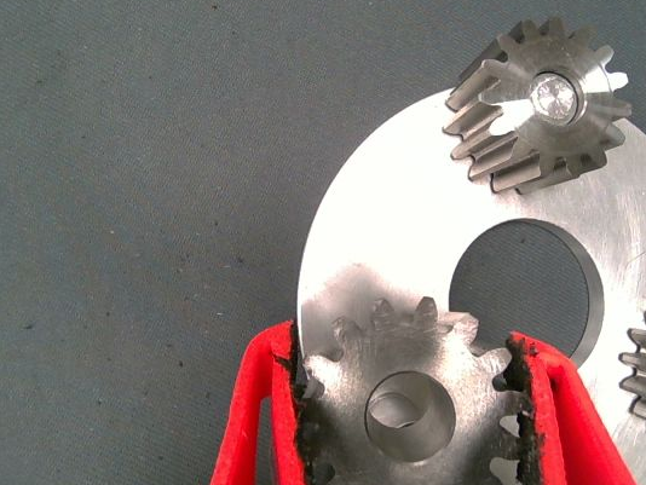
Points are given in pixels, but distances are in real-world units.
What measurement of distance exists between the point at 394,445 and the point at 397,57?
118 mm

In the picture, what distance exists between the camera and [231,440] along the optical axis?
0.232ft

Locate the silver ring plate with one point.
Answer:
(370,224)

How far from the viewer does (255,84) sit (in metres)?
0.144

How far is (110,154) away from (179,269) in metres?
0.039

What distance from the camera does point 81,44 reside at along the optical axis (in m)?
0.140

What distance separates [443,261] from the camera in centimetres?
14.0

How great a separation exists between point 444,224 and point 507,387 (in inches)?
2.65

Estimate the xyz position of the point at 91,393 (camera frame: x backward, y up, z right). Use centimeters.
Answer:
(-13.6, -4.2, -6.4)

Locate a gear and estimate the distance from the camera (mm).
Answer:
(409, 417), 82 mm

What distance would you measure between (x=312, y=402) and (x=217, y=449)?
0.237 ft

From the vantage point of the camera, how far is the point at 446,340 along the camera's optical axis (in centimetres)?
8.0

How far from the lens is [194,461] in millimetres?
137

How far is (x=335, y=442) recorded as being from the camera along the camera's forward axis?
78 mm

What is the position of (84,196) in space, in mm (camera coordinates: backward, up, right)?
(-138, 13, -68)

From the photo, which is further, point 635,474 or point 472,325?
point 635,474

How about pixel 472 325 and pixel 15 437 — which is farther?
pixel 15 437

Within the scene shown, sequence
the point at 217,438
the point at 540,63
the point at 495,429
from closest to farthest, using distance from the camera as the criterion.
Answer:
1. the point at 495,429
2. the point at 540,63
3. the point at 217,438

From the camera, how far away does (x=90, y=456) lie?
135mm
